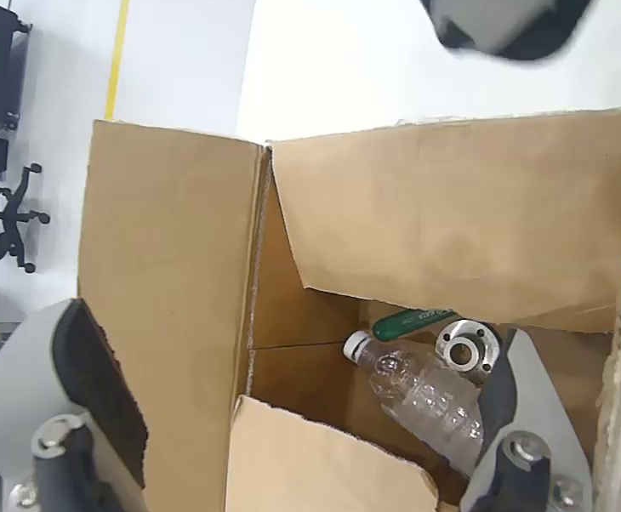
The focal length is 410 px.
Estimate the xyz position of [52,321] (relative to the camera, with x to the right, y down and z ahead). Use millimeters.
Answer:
(-62, 15, 94)

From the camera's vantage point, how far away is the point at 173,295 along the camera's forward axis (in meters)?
0.321

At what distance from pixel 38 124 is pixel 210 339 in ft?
10.028

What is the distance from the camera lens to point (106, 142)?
0.303 m

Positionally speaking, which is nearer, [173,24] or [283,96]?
[283,96]

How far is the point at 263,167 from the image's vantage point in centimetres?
32.8

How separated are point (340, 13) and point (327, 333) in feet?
1.207

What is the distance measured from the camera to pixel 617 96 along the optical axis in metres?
0.323

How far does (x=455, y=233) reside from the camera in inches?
9.84

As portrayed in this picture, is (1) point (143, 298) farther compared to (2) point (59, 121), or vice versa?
(2) point (59, 121)

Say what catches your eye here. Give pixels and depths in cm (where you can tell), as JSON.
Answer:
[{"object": "round metal fitting", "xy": [470, 346], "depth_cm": 34.3}, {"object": "green handle", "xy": [412, 322], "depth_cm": 37.6}, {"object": "clear plastic bottle", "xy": [422, 391]}]

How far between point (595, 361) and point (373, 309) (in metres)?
0.193

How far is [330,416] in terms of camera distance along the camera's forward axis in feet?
1.296

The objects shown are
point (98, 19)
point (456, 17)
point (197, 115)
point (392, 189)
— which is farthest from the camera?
point (98, 19)

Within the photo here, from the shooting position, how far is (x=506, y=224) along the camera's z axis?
8.99 inches

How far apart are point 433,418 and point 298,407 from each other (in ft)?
0.396

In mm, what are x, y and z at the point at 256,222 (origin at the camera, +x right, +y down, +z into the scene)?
(-44, -27, 335)

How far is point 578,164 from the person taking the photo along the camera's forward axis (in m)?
0.198
